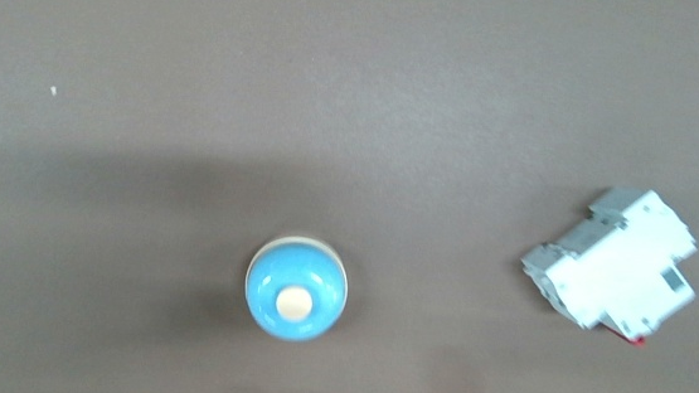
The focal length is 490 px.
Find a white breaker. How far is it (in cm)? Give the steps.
Pixel: (612, 258)
Edge pixels: (562, 314), (682, 220)
Size in pixels = √((682 − 562)² + (314 − 220)²) = 152 px
Actual size ≈ 8.0 cm
Depth = focal length × actual size / size in pixels = 490 × 8.0 / 152 = 25.8 cm
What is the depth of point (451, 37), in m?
0.278
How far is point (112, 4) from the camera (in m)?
0.276
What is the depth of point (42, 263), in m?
0.305
